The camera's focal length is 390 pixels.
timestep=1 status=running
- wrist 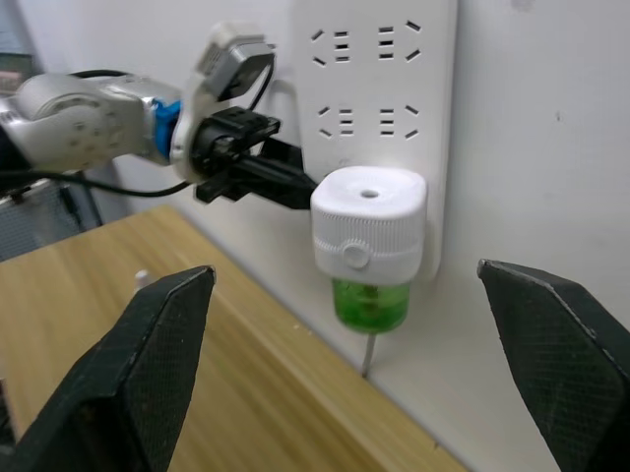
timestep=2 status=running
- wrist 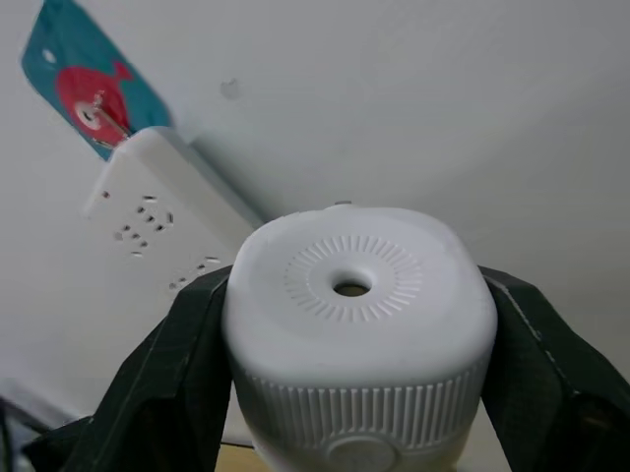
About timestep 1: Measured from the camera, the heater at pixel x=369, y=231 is twenty centimetres away.
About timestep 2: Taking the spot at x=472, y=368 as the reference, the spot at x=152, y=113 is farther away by fourteen centimetres.
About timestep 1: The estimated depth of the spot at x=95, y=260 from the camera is fifty-eight centimetres.
